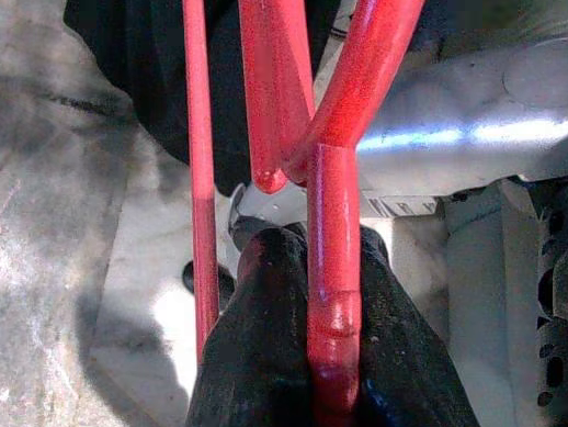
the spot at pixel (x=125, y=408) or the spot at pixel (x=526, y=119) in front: The spot at pixel (x=526, y=119)
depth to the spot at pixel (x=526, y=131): 25.5 centimeters
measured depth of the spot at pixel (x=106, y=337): 66.3 centimeters
